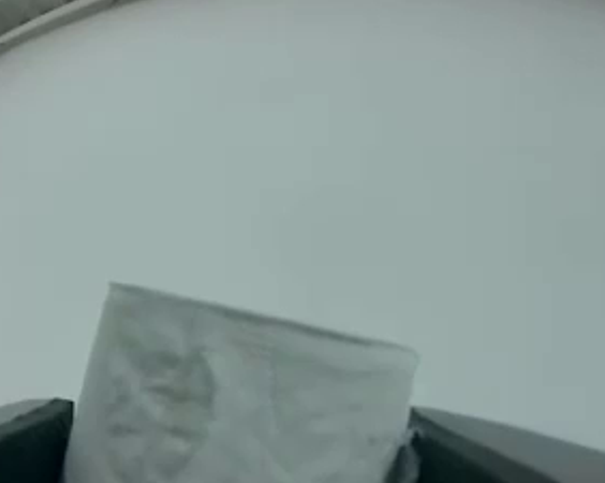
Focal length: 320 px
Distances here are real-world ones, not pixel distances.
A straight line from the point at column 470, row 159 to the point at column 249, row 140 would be 15 inches long.
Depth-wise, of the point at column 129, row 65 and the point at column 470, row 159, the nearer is the point at column 470, row 159.
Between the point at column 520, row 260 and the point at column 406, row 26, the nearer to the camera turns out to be the point at column 520, row 260.
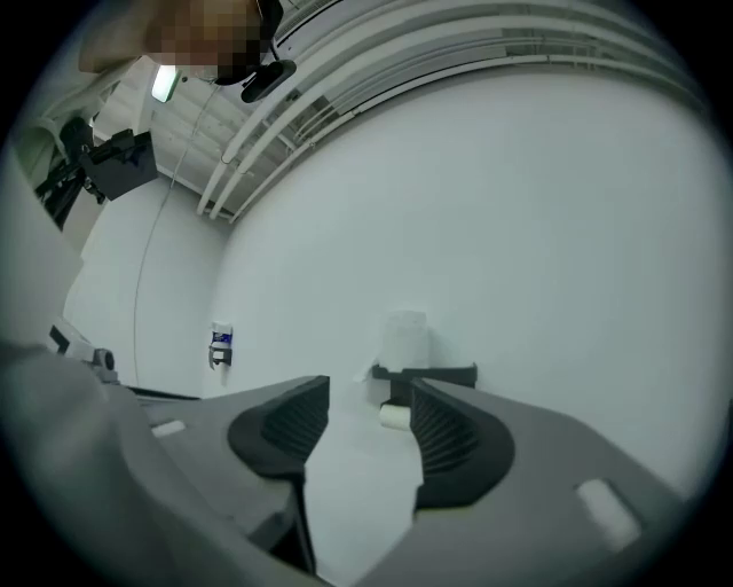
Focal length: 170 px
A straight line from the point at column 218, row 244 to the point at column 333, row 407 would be 91 inches long.
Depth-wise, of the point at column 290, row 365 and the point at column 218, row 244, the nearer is the point at column 290, row 365.
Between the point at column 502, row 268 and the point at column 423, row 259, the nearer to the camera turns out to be the point at column 502, row 268.
